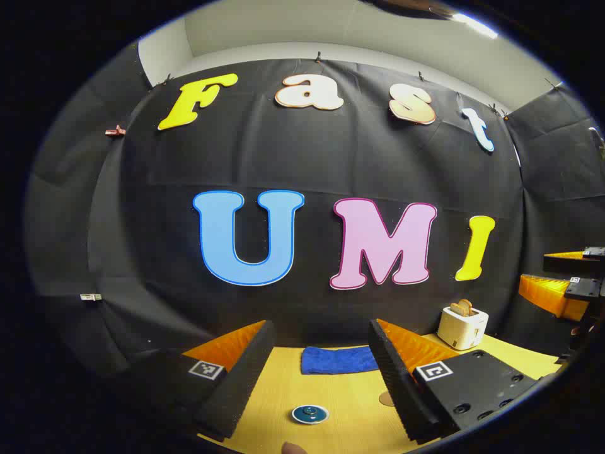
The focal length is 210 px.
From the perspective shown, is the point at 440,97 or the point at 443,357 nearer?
the point at 443,357

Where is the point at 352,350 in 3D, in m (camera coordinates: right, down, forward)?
(0.173, 0.515, 0.583)

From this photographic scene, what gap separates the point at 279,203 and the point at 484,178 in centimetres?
83.3

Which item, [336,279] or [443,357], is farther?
[336,279]

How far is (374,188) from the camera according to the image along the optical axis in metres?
0.568

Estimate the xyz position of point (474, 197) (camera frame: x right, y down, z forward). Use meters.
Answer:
(0.658, -0.136, 0.548)

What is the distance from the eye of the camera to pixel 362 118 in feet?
1.899

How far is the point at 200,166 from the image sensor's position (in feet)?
1.813

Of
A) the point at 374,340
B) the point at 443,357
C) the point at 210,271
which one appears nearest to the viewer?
the point at 443,357

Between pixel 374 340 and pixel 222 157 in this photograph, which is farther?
pixel 222 157

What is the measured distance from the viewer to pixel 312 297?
57.7 cm

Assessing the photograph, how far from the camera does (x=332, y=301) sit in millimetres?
578

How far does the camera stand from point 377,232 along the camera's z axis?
0.563m

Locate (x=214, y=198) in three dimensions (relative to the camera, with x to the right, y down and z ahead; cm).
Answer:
(-25.9, -9.3, 54.2)

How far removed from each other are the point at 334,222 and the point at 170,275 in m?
0.581

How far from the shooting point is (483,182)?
547 millimetres

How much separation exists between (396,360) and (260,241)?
20.30 inches

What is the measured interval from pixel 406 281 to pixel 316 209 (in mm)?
392

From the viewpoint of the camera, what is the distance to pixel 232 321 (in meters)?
0.600

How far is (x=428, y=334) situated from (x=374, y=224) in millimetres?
623

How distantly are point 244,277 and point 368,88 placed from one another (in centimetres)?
90.2

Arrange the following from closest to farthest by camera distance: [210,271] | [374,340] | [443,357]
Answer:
[443,357]
[374,340]
[210,271]

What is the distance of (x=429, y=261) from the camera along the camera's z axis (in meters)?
0.562
